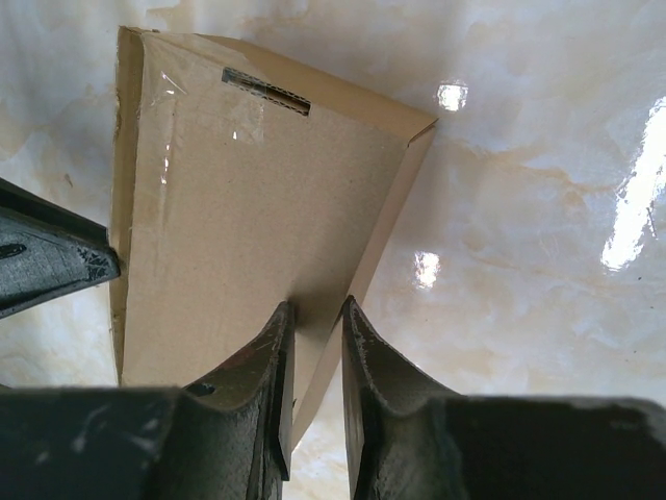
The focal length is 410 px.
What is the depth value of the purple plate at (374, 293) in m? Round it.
Not in the image
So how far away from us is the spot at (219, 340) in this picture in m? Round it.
0.17 m
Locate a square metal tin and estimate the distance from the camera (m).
Not in frame
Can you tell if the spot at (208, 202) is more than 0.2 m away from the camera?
Nope
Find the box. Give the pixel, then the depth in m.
(238, 207), 0.14 m
